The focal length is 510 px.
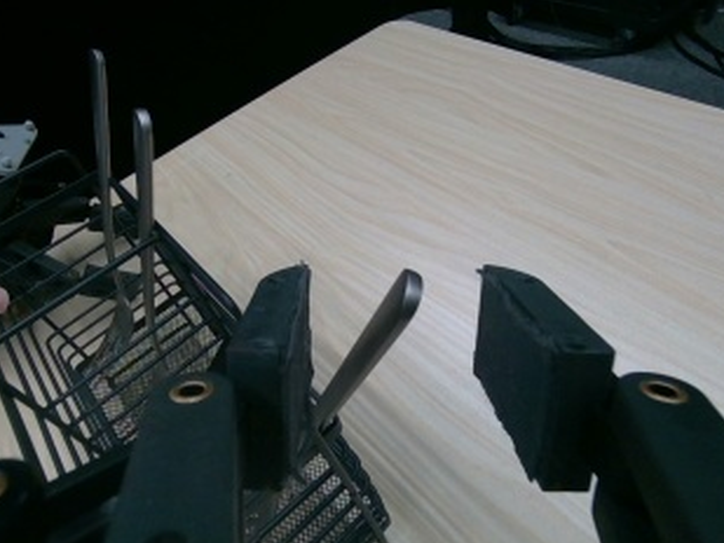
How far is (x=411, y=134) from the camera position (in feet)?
1.48

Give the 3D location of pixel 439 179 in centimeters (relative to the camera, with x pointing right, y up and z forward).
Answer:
(6.1, 7.3, 40.6)

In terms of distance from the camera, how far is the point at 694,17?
5.054 ft

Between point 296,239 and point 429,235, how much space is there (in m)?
0.10

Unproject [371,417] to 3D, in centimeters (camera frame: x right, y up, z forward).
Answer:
(0.5, -8.2, 28.5)

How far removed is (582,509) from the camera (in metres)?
0.24

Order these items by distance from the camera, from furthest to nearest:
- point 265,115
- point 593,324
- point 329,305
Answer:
point 265,115
point 329,305
point 593,324

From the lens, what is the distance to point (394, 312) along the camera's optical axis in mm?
106

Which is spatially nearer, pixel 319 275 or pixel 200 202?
pixel 319 275

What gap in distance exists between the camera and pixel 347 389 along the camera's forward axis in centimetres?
12.7

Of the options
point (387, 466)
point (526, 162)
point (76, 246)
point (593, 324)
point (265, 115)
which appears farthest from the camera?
point (265, 115)

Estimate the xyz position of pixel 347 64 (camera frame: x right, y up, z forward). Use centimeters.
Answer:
(-1.6, 22.7, 55.6)

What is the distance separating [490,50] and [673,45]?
1384 mm

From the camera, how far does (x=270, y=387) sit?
0.07 m

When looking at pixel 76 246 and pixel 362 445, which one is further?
pixel 76 246

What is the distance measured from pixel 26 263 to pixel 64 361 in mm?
72

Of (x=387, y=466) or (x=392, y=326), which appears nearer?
(x=392, y=326)

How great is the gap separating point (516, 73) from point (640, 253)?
23.9 centimetres

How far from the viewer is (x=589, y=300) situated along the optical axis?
309mm

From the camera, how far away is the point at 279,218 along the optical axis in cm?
41.0

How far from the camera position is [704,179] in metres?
0.35

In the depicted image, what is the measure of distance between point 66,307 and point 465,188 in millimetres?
319

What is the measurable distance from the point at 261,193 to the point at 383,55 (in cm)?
23.4
